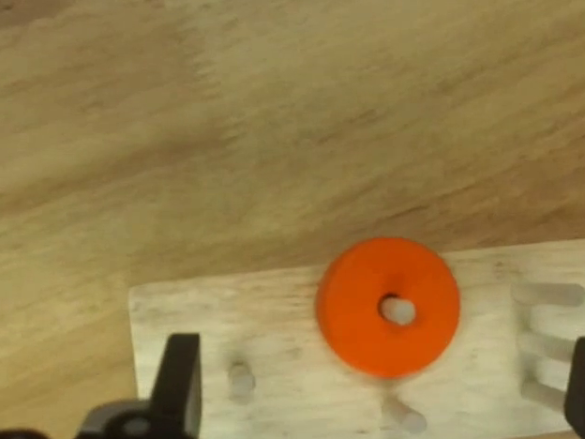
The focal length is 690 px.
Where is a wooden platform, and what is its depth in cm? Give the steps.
Position in the image: (308, 422)
Edges: (489, 249), (509, 437)
Span in the image = √((509 - 489)² + (437 - 249)²) = 189 px
Real span ≈ 5.6 cm
Distance = focal length · real span / span in the image = 690 · 5.6 / 189 = 20.4 cm
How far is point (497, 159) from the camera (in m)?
0.204
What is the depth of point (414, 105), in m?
0.200
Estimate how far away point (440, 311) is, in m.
0.189
